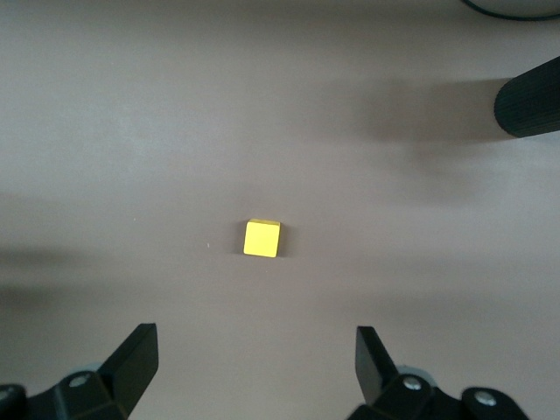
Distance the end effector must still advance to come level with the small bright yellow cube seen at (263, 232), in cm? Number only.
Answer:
35.2
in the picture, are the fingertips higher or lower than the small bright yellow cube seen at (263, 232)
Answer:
lower
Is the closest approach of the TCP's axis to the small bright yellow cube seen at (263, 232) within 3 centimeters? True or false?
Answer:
true
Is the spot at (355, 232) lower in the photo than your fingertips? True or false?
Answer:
false
